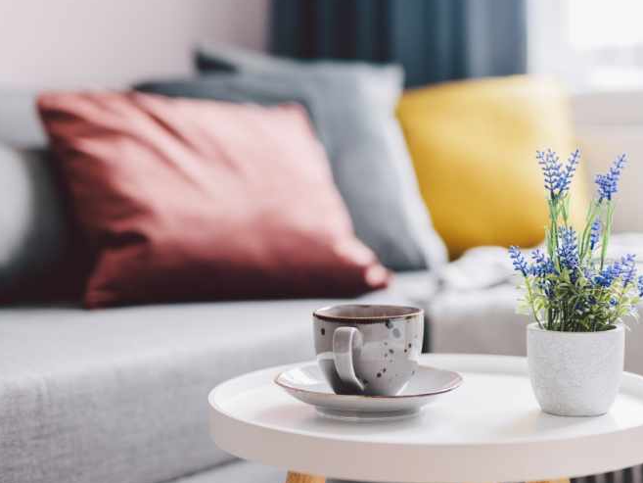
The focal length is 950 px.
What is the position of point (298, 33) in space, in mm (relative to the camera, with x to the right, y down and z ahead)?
(-72, -661, 3010)

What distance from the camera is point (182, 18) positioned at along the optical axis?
279 centimetres

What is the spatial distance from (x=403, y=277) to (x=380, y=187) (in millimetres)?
206

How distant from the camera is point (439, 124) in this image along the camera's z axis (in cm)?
229

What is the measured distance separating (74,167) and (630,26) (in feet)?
5.61

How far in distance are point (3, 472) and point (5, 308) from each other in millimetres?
610

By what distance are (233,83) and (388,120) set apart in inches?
15.5

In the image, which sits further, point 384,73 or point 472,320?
point 384,73

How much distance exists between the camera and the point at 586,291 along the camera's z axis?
868 millimetres

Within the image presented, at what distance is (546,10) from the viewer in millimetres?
2746

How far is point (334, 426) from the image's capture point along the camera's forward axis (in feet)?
2.84

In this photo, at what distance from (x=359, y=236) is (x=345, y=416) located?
3.53 ft

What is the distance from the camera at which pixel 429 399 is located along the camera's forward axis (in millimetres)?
881

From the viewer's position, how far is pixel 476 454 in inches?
30.0

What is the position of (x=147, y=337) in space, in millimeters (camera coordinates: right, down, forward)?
(-244, 134, 1324)

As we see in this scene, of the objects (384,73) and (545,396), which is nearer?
(545,396)

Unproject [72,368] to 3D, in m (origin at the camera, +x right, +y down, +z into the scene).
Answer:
(-0.30, 0.16, 1.16)

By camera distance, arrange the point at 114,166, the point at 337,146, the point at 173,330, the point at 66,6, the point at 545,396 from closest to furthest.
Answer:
1. the point at 545,396
2. the point at 173,330
3. the point at 114,166
4. the point at 337,146
5. the point at 66,6

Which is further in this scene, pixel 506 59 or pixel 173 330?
pixel 506 59

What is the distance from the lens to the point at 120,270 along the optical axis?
1573mm

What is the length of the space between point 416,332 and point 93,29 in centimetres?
188

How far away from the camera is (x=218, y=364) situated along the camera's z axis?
52.0 inches

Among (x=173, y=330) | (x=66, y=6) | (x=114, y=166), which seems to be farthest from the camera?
(x=66, y=6)
